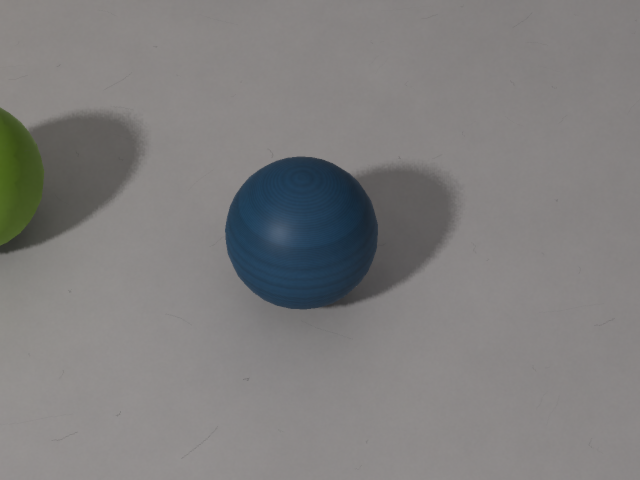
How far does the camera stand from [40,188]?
0.423 m

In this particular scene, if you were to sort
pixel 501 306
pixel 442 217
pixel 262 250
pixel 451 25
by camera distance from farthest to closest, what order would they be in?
1. pixel 451 25
2. pixel 442 217
3. pixel 501 306
4. pixel 262 250

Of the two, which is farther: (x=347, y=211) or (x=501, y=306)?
(x=501, y=306)

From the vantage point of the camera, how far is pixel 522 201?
1.505 feet

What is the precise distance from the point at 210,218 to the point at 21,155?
0.081m

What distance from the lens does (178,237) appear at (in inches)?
17.37

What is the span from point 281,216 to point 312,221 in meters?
0.011

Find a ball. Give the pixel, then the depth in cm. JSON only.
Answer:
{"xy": [301, 233], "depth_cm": 37.6}

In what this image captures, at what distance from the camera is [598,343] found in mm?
408

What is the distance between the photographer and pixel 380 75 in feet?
1.691

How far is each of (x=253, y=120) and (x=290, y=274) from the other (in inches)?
5.14

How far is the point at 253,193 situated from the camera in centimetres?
38.7

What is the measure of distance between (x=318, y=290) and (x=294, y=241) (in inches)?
0.85

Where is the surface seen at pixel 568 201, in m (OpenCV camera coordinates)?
(0.105, -0.016, 0.459)

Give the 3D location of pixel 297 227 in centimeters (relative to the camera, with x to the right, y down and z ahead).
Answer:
(-0.8, -0.4, 37.6)

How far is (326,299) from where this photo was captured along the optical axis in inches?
15.47

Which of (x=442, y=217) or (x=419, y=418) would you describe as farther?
(x=442, y=217)

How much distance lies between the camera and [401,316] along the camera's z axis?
41.5 centimetres
